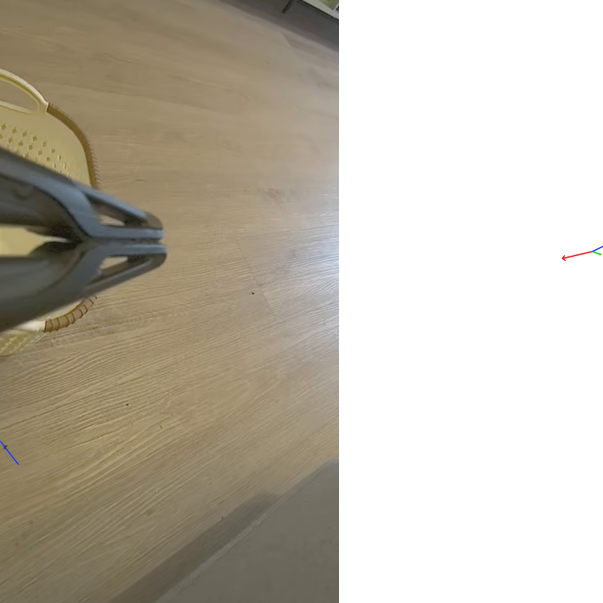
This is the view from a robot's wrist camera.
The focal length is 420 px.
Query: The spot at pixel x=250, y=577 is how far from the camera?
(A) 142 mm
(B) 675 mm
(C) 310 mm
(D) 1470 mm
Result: C
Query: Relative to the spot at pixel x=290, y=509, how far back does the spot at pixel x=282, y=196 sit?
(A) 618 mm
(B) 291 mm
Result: A
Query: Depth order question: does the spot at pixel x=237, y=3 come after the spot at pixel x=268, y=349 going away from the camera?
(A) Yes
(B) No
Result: A
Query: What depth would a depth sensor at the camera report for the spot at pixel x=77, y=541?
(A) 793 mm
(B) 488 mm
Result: B
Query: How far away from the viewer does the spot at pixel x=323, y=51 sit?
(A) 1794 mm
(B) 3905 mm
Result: A
